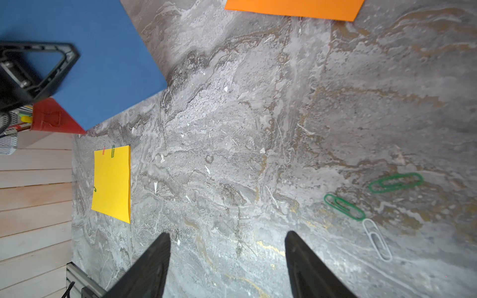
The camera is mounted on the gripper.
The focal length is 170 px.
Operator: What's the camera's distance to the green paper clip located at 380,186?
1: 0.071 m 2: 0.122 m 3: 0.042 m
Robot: 2
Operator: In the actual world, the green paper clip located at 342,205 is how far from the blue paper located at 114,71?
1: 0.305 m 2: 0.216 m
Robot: 1
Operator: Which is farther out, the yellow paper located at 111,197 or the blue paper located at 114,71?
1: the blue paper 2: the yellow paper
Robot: 2
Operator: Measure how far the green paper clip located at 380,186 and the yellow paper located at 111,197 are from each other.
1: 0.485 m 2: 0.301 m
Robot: 1
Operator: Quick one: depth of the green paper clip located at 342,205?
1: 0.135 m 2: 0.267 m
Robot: 1
